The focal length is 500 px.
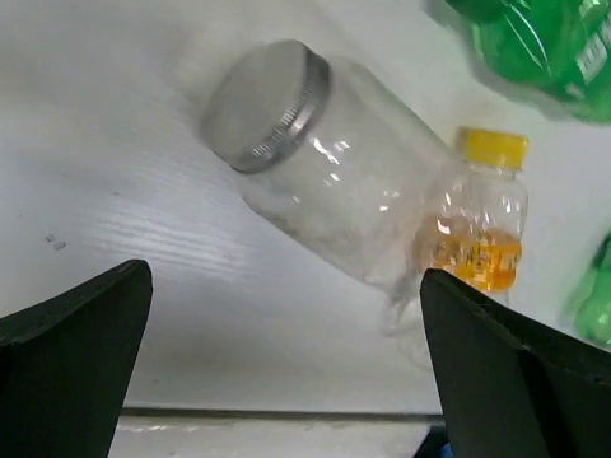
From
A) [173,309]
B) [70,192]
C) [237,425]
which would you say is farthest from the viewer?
[237,425]

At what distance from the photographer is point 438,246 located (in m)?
0.27

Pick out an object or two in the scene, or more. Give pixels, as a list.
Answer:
- clear silver-capped bottle (323, 172)
- yellow-capped bottle (479, 223)

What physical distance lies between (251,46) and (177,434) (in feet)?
0.69

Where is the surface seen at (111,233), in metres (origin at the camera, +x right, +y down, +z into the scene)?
(-0.084, 0.002, 0.215)

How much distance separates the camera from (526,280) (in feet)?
1.31

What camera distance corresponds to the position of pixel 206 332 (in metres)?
0.26

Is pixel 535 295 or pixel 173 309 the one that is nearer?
pixel 173 309

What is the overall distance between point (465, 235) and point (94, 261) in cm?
19.0

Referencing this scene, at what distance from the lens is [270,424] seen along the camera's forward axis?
0.31m

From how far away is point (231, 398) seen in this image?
290mm

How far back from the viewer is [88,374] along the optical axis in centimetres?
11.1

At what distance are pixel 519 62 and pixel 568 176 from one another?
0.16 meters

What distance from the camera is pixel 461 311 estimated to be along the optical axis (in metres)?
0.11

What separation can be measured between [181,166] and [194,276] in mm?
57

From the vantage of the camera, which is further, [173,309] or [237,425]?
[237,425]

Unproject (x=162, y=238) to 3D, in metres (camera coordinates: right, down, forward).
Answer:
(-0.065, 0.004, 0.228)

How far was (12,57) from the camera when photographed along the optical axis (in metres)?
0.17
